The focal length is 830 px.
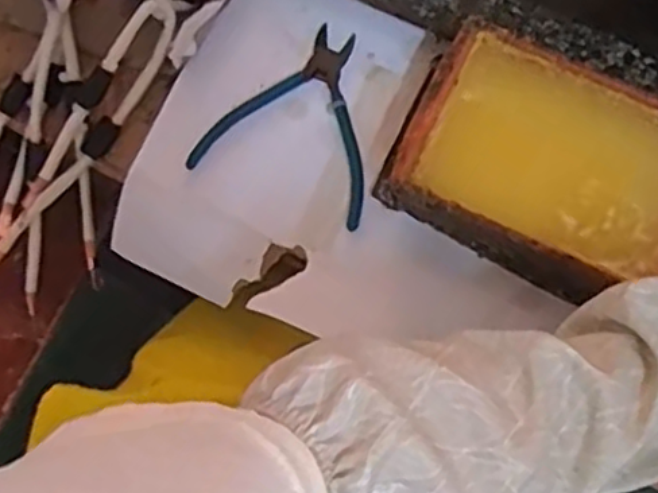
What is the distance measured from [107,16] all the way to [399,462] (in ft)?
1.454

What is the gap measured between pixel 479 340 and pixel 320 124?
26.2cm

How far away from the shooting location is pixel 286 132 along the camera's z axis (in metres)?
0.605

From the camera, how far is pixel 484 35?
542 mm

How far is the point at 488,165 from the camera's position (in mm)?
535

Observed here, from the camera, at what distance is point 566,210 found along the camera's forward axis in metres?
0.528

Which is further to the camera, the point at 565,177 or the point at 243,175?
the point at 243,175

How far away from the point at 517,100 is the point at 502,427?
10.21 inches

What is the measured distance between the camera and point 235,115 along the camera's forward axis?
60.5 cm

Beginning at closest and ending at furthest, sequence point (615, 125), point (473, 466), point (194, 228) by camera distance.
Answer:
point (473, 466)
point (615, 125)
point (194, 228)

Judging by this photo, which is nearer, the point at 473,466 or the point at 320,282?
the point at 473,466

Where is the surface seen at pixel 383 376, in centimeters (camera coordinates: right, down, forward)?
(2.4, 5.5, 35.0)

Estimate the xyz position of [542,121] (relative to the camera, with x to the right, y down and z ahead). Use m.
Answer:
(0.141, -0.082, 0.536)

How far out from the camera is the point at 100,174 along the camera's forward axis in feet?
2.100

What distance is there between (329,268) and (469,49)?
0.176 meters

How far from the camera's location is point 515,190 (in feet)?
1.751

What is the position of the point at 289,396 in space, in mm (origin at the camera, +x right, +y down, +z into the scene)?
(-15, 60, 335)

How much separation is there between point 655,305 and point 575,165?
0.504 feet

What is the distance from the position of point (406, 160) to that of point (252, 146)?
0.132 meters

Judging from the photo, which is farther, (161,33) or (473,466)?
(161,33)

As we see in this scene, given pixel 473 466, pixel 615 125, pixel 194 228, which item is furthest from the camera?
pixel 194 228

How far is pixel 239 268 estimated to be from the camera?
1.926ft

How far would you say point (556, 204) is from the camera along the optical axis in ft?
1.741
